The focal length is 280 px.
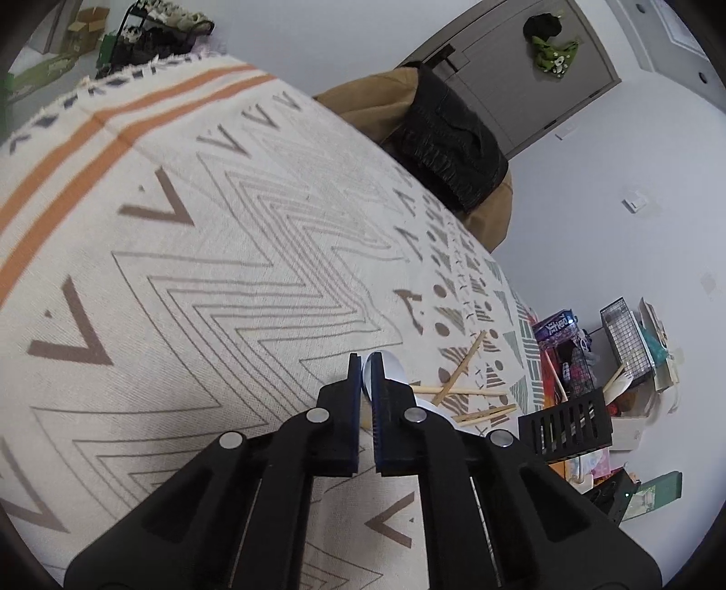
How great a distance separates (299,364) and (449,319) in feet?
0.595

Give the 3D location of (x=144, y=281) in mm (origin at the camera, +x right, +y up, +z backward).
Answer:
(-102, 5, -101)

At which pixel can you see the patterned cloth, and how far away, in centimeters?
(204, 272), 12.6 centimeters

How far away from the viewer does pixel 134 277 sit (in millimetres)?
98

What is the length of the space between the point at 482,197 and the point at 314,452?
0.592 m

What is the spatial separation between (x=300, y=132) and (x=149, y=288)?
0.759 feet

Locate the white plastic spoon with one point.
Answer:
(394, 368)

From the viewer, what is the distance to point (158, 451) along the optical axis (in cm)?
7.5

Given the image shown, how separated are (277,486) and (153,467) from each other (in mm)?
74

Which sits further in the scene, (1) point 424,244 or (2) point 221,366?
(1) point 424,244

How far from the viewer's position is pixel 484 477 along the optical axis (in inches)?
2.20

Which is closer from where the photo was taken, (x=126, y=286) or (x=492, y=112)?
(x=126, y=286)

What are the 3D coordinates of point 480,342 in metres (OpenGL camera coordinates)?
(0.136, -0.059, -0.298)

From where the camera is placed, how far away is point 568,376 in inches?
25.17

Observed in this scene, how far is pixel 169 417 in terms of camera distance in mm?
86

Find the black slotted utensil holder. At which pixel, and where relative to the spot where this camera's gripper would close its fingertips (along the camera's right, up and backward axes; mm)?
(570,425), offset (251, -127, -108)

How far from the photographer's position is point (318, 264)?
183mm

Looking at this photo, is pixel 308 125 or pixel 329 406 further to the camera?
pixel 308 125

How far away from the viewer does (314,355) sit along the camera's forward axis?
0.151 meters

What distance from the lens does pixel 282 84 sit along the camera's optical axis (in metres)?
0.301
